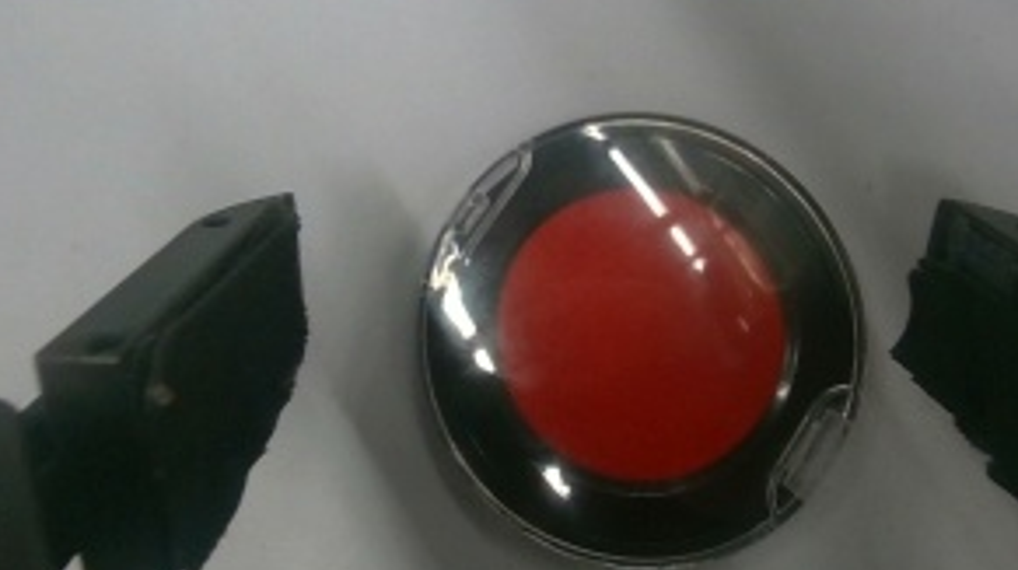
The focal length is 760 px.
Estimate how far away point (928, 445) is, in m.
0.109
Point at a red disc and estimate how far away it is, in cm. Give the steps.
Location: (641, 316)
Opposite edges: (502, 335), (785, 335)
Size in the image = 785 − 502 = 283 px
Physical size ≈ 3.9 cm
Distance = focal length × physical size / size in the image = 760 × 3.9 / 283 = 10.5 cm
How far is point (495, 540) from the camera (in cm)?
10.7
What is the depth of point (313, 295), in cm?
11.3
